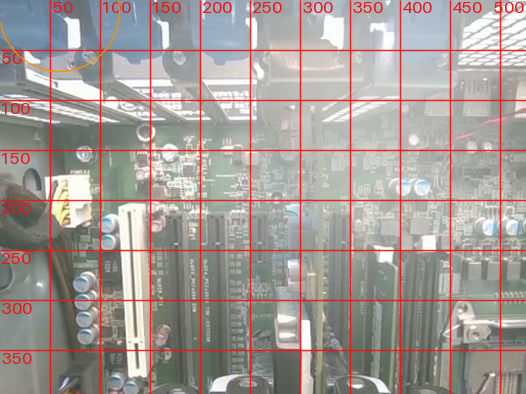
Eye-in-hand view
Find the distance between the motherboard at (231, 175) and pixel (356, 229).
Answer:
Approx. 6.9 cm
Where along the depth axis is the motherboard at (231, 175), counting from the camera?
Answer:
Approx. 21.0 cm
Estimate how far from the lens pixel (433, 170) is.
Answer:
Approx. 21.0 cm
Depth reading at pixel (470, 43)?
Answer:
Approx. 13.8 cm
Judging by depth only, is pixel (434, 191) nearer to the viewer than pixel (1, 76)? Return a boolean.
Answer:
False
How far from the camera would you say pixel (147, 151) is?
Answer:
Approx. 20.8 cm
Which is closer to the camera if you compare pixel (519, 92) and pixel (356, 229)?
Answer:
Pixel (519, 92)
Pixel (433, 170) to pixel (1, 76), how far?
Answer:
Approx. 18.5 cm
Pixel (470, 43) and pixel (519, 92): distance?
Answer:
Approx. 5.9 cm
